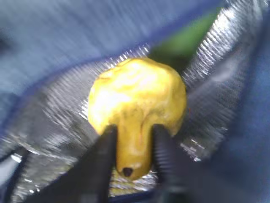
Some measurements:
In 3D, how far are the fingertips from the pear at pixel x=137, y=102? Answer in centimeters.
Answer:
2.2 cm.
